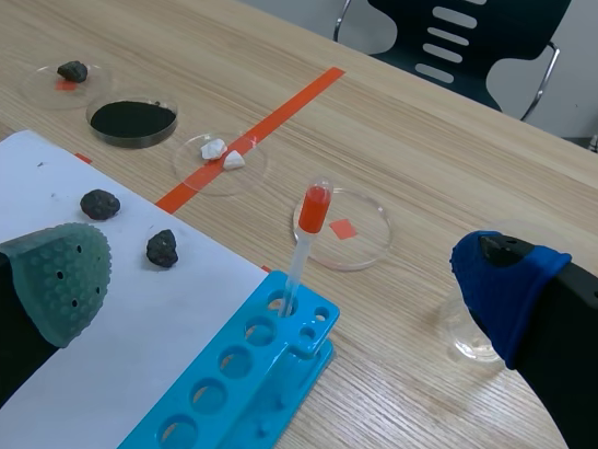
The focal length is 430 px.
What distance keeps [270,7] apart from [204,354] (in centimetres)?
163.3

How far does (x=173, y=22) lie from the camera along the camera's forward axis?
0.607 m

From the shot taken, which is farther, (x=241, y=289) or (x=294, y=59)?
(x=294, y=59)

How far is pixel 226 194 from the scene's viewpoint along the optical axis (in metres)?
0.406

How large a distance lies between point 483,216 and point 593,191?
15.5cm

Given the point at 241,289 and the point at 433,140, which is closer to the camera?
the point at 241,289

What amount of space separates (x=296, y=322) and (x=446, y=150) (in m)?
0.323

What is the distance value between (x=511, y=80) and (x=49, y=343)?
1777 millimetres

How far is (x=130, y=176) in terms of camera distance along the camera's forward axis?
40.9 cm

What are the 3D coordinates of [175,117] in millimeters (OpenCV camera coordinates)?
(-131, -114, 466)

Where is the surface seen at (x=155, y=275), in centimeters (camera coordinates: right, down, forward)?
(-11.3, 4.0, 34.3)

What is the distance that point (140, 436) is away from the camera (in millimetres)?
200

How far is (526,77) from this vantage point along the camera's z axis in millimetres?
1525

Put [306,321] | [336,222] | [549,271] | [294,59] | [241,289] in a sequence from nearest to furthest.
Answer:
1. [549,271]
2. [306,321]
3. [241,289]
4. [336,222]
5. [294,59]

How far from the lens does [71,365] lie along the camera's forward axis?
0.956 ft

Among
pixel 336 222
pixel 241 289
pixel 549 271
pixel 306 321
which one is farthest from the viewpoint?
pixel 336 222

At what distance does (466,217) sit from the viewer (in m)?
0.418

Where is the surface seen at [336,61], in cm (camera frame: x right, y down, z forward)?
(5.1, -22.1, 58.4)

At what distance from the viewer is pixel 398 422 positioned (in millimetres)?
284

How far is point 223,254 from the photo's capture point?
1.186 ft

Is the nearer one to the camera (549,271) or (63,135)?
(549,271)

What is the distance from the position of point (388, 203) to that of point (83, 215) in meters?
0.276

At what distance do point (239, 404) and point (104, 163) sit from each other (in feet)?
0.970
